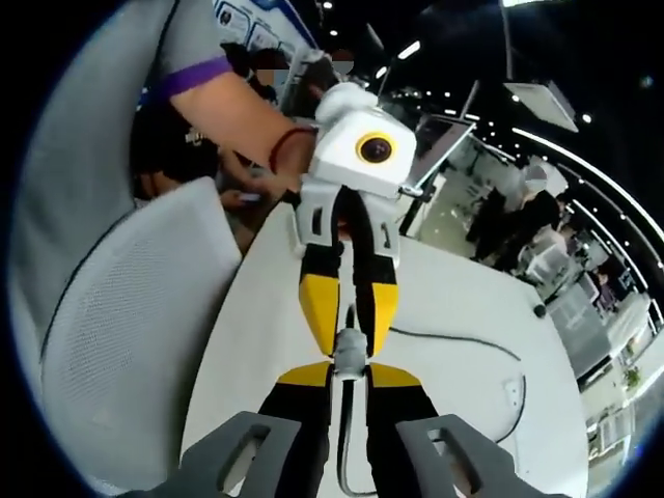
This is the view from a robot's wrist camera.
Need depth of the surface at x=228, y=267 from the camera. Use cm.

Somewhere near 34.4 cm.

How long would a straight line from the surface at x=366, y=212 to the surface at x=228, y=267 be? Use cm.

Best guess: 27.9 cm.

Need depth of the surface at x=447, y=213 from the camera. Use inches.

It's 140.7 in away.

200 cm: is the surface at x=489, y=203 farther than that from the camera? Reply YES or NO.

YES.

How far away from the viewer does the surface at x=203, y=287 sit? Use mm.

284 mm, roughly.

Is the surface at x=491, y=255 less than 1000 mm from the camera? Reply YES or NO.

NO.

